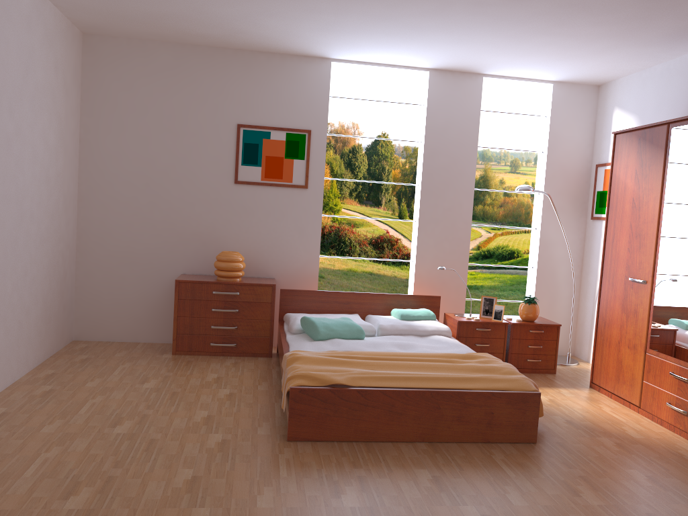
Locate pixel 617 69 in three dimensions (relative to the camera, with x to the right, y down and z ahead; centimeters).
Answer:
(230, -159, 501)

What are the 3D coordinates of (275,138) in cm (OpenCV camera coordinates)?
(-60, -105, 524)

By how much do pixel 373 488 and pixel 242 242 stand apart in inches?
118

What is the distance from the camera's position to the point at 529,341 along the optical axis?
4988mm

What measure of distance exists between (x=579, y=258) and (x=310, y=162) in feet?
8.98

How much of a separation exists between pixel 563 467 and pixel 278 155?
11.2ft

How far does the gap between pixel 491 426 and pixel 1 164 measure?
3.25 m

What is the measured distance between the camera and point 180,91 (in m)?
5.10

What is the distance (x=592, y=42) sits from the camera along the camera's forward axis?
434 cm

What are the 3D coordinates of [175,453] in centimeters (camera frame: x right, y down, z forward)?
(-84, 97, 296)

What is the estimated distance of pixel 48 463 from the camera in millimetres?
2763

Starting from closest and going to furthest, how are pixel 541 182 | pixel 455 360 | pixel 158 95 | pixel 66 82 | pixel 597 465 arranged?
pixel 597 465 → pixel 455 360 → pixel 66 82 → pixel 158 95 → pixel 541 182

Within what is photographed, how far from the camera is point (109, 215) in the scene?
5.10 metres

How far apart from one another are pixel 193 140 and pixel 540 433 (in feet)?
11.8

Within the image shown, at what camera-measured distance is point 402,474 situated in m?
2.89

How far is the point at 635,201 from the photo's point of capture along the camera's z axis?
4255mm

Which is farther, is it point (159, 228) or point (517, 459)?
point (159, 228)

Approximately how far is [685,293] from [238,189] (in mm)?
3510

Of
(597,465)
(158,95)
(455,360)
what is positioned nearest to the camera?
(597,465)

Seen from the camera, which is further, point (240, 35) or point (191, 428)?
point (240, 35)

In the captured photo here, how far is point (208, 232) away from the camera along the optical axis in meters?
5.23

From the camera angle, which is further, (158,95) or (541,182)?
(541,182)

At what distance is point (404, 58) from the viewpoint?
5084 mm
